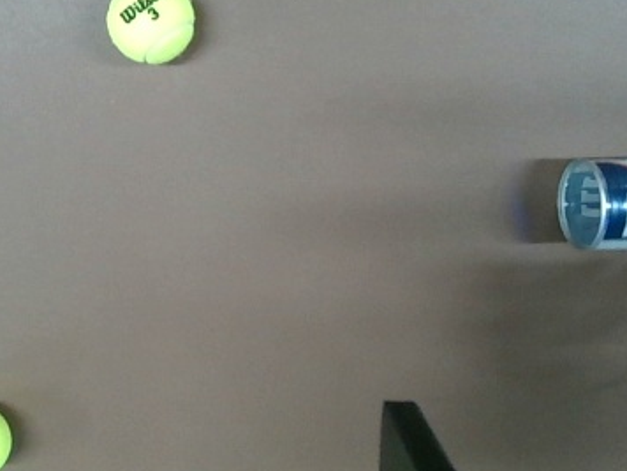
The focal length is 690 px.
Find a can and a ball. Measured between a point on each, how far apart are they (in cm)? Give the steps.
Can: at (619, 203), depth ≈ 48.6 cm
Ball: at (150, 18), depth ≈ 51.6 cm
Offset in the image plane ≈ 36.6 cm
Depth offset = 51.6 - 48.6 = 3.0 cm
Total distance = √(offset in the image plane² + depth offset²) = √(36.6² + 3.0²) = 36.7 cm
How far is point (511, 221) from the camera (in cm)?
60.5
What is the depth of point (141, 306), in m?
0.633
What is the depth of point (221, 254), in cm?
62.0
